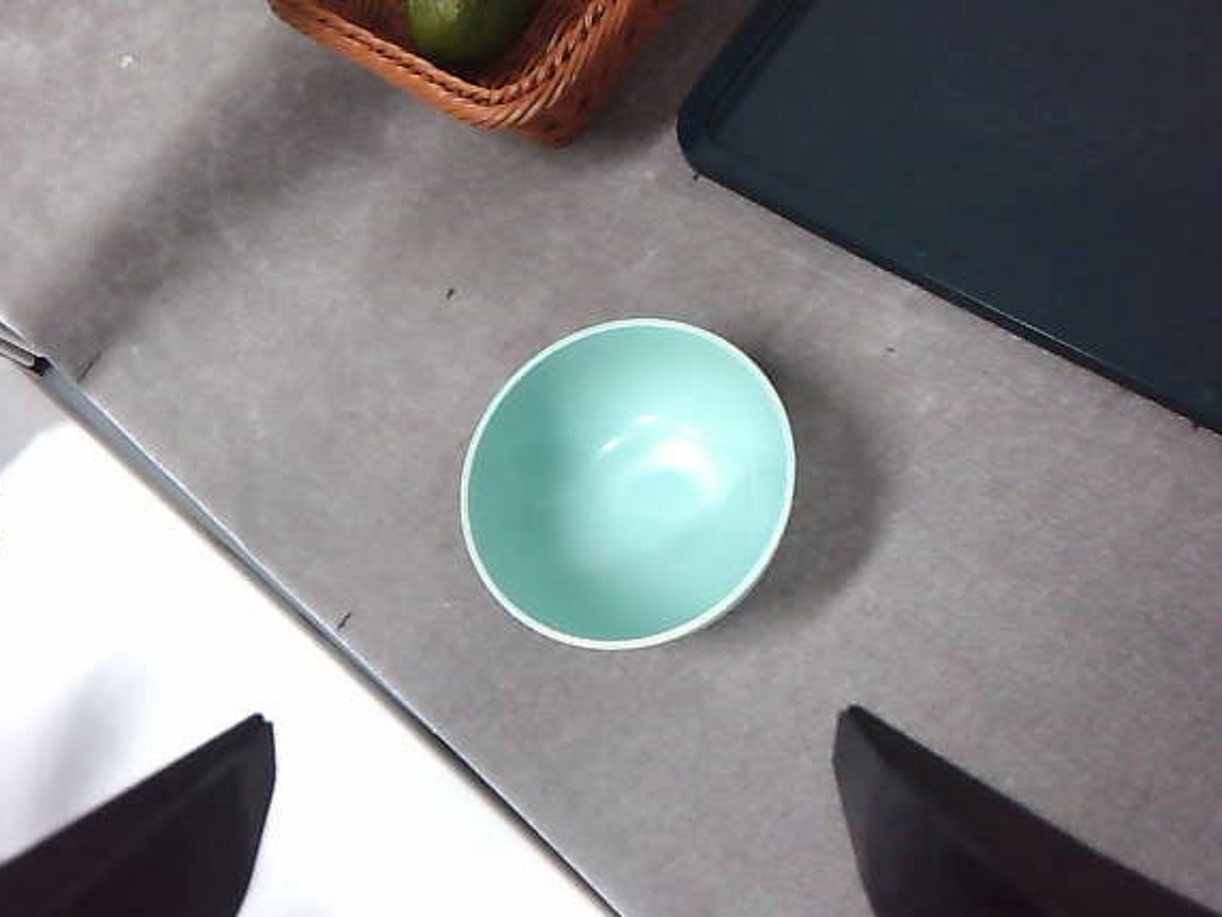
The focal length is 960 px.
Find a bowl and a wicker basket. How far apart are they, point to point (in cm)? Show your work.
Bowl: at (631, 460), depth ~ 39.1 cm
Wicker basket: at (550, 84), depth ~ 38.9 cm
Offset in the image plane ~ 15.5 cm
Depth offset = 39.1 - 38.9 = 0.2 cm
Straight-line distance = sqrt(offset in the image plane**2 + depth offset**2) = sqrt(15.5**2 + 0.2**2) = 15.5 cm
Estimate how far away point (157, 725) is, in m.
0.438
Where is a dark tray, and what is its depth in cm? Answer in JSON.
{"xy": [1015, 154], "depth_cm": 37.4}
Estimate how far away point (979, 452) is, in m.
0.349
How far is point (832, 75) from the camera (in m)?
0.411
